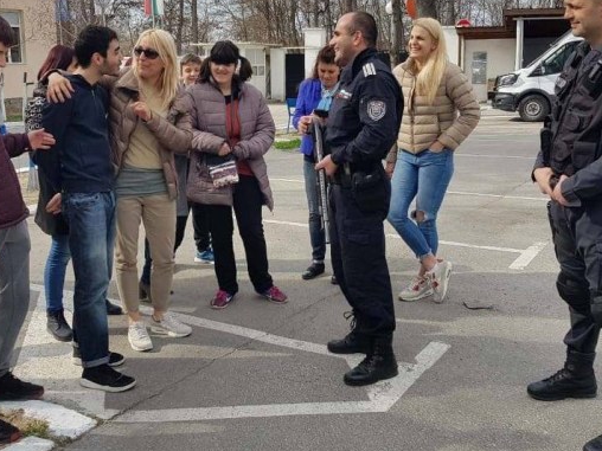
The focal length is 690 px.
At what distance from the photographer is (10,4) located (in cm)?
2355

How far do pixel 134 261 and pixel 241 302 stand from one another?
3.95ft

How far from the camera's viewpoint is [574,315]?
3675mm

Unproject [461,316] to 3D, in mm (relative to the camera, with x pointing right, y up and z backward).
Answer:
(1158, -655, -5035)

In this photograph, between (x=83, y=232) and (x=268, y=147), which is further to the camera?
(x=268, y=147)

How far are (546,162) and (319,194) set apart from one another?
273 cm

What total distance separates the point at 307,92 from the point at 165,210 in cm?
211

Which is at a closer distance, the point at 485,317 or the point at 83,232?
the point at 83,232

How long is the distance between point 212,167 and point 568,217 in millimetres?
2524

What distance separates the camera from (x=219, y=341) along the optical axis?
15.1ft

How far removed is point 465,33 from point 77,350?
80.1 ft

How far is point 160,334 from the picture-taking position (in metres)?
4.69

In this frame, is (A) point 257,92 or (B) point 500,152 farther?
(B) point 500,152

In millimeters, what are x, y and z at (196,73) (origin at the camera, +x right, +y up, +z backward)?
(-937, 1354, -6062)

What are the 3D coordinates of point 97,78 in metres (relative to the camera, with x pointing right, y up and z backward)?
(-1.15, 0.83, -3.82)

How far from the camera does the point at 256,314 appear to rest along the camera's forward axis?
5110mm

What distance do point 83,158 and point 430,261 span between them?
9.14 ft

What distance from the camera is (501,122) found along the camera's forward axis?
805 inches

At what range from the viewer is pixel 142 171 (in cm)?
430

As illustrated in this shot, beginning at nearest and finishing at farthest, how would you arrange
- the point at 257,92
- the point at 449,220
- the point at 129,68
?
the point at 129,68 → the point at 257,92 → the point at 449,220

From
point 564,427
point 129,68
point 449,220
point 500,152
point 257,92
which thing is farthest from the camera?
point 500,152

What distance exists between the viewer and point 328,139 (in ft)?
13.2

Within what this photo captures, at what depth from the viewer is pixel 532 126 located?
63.1 feet
